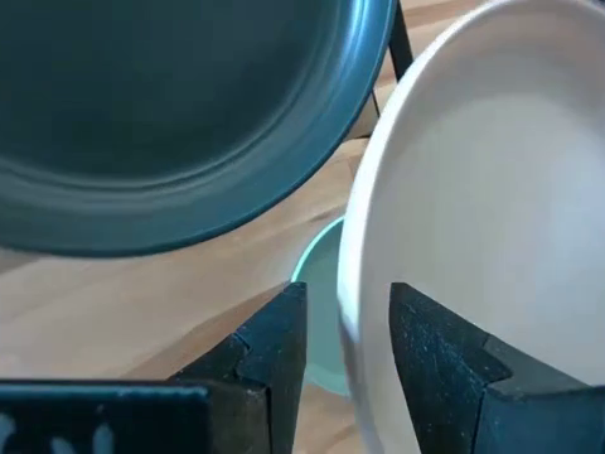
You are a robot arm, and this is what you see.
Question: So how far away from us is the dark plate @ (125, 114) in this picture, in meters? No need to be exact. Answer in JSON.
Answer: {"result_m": 0.14}

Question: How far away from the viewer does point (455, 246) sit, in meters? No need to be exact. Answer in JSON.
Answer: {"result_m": 0.16}

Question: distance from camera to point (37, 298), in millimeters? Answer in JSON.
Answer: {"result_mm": 290}

